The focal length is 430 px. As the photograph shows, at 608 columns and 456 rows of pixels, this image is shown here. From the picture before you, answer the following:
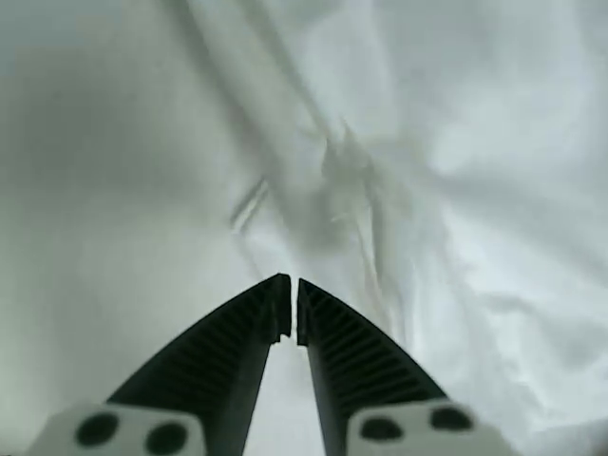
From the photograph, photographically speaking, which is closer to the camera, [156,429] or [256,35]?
[156,429]

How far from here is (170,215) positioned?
0.157 m

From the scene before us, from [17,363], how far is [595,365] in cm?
24.3

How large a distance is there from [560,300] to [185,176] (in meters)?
0.153

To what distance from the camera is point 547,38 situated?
0.455 feet

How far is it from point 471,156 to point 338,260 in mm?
61

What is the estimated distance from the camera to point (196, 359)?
95mm

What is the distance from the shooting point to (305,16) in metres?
0.135

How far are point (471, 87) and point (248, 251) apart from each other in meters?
0.097

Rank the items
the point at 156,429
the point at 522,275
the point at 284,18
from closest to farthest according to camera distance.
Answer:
the point at 156,429, the point at 284,18, the point at 522,275

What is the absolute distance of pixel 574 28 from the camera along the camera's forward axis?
0.453 feet

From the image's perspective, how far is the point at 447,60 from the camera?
5.53 inches

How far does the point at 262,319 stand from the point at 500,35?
0.116 meters

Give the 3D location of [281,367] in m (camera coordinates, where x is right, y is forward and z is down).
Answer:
(-0.014, 0.181, 0.059)

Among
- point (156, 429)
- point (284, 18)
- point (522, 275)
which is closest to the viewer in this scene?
point (156, 429)

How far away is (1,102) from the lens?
0.142 m

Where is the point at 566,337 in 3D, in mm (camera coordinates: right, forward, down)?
(104, 177, 45)

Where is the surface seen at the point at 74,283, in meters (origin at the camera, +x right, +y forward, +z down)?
(-0.092, 0.166, 0.021)

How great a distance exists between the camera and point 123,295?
0.168m

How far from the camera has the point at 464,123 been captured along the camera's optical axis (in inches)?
5.80

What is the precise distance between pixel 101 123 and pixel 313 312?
0.097 metres

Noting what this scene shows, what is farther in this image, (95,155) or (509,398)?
(509,398)

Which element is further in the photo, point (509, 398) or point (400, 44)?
point (509, 398)
